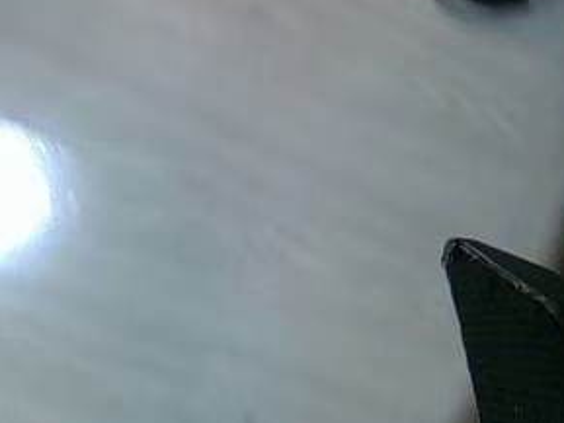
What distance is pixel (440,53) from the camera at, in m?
0.691

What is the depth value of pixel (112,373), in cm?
65.6

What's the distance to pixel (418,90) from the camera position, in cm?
69.2

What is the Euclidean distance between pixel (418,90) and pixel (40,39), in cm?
32.0

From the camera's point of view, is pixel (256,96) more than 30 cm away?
Yep.

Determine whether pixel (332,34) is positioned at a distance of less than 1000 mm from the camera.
Yep.

